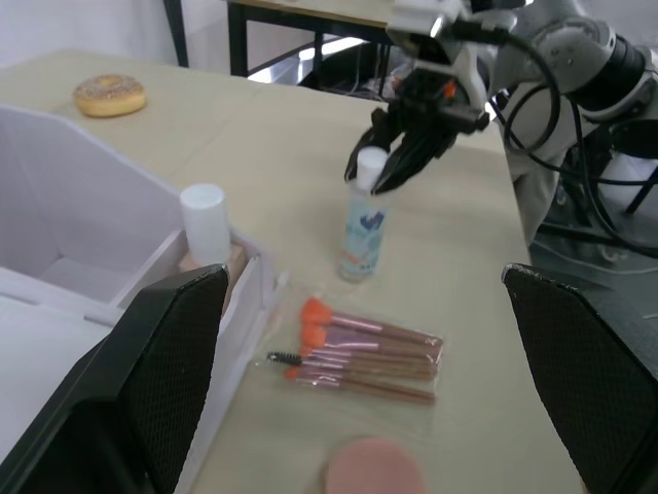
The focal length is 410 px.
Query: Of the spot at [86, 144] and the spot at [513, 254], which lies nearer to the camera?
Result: the spot at [86, 144]
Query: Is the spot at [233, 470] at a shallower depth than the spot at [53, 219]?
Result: yes
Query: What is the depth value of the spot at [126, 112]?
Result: 551 mm
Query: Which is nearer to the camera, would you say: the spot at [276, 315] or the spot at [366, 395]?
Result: the spot at [366, 395]
